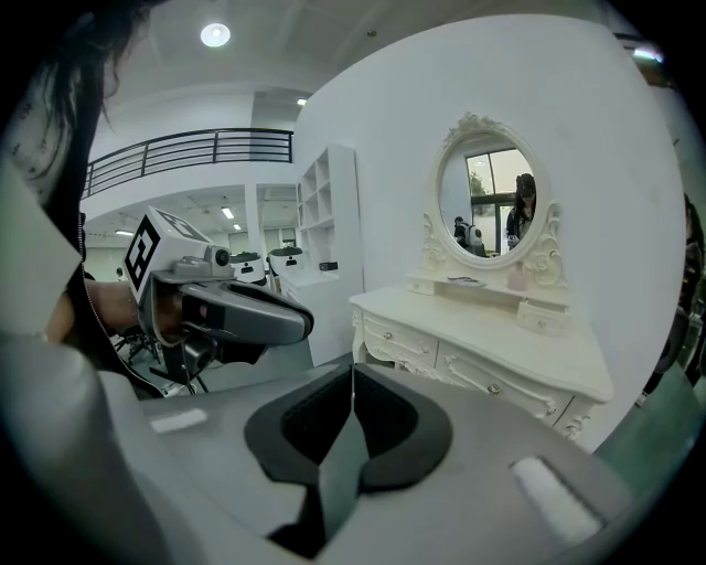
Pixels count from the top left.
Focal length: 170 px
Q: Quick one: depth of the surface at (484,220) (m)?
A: 0.614 m
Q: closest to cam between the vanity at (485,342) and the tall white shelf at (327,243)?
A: The vanity
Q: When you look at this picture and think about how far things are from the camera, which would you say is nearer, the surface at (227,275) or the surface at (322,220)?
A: The surface at (227,275)
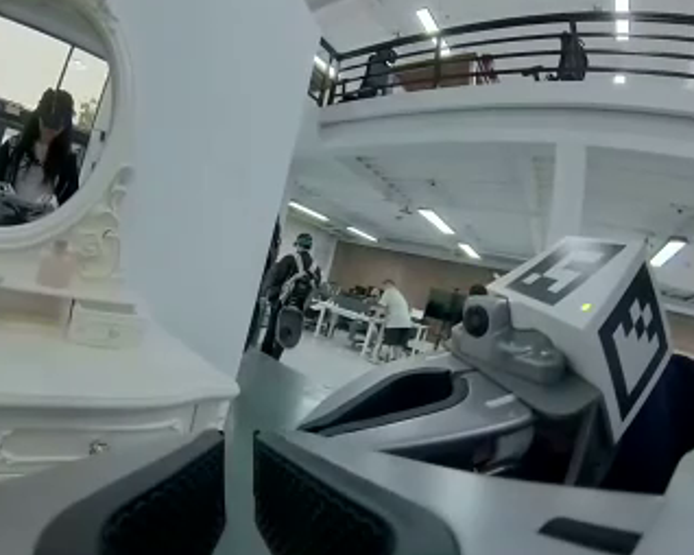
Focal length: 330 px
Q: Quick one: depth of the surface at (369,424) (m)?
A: 0.144 m
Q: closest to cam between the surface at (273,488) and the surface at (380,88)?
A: The surface at (273,488)
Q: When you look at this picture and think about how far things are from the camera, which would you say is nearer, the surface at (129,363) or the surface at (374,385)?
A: The surface at (374,385)
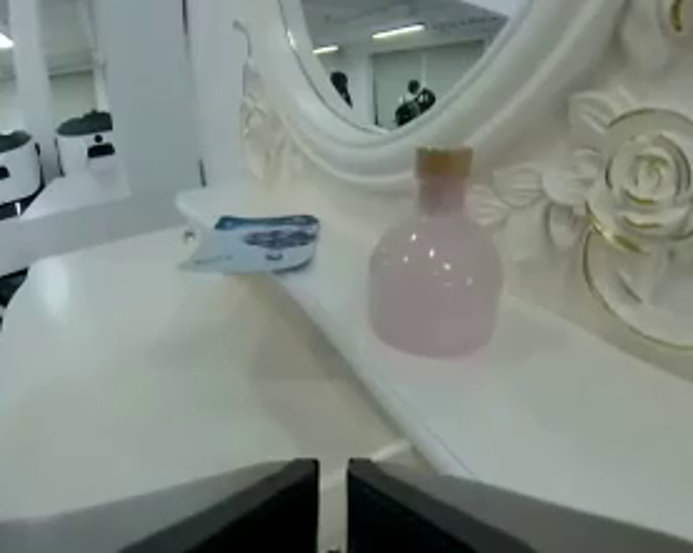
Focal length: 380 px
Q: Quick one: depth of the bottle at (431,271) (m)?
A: 0.192 m
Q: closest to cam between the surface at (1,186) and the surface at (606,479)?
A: The surface at (606,479)
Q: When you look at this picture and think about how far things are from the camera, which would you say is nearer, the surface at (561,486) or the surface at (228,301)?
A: The surface at (561,486)
